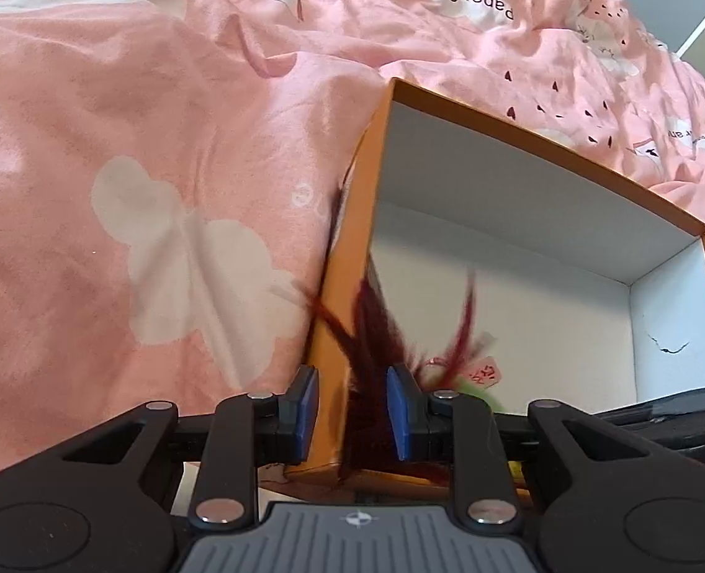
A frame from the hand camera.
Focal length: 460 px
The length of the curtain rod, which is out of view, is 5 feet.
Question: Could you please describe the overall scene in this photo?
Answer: A black gripper with blue-tipped fingers reaches toward an open box with orange edges and a pale interior. Near the box's left side is something dark red and feathery, with a few other items partly hidden behind the gripper. The box rests on pink fabric printed with pale shapes and small dark marks.

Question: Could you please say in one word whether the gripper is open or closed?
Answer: Open

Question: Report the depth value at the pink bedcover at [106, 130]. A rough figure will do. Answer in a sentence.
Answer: The pink bedcover at [106, 130] lies at roughly 0.24 metres from the camera.

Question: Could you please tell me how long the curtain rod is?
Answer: 5 feet

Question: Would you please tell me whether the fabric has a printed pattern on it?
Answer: Yes, it does.

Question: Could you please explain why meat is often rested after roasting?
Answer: Resting lets the juices settle back through the meat, so it stays moister when sliced.

